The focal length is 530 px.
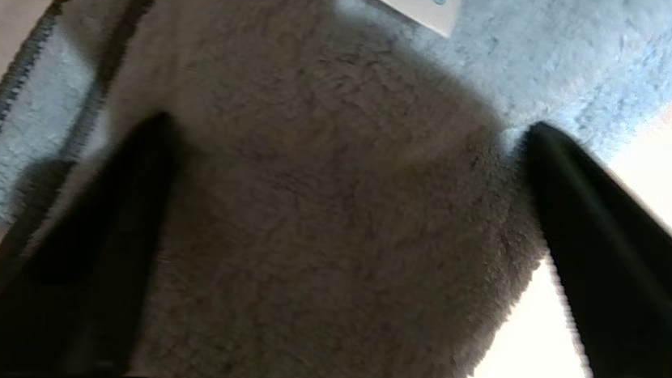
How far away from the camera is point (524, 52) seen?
0.11 metres

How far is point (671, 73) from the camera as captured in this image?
11.9 centimetres

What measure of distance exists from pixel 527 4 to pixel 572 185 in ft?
0.12

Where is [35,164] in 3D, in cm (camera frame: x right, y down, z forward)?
(-6.5, -0.5, 10.9)

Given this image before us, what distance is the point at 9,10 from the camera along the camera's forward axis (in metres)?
0.11

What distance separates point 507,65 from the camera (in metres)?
0.11

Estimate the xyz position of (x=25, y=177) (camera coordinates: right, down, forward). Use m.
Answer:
(-0.067, -0.002, 0.109)

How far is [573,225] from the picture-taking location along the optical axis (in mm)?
98

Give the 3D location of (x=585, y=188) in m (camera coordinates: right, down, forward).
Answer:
(0.046, 0.000, 0.100)

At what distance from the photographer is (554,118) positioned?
11.5 cm

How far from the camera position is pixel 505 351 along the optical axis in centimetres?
14.7

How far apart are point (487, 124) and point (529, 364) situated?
7.4 centimetres

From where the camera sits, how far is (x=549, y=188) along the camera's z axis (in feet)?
0.35

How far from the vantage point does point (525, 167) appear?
0.378 feet
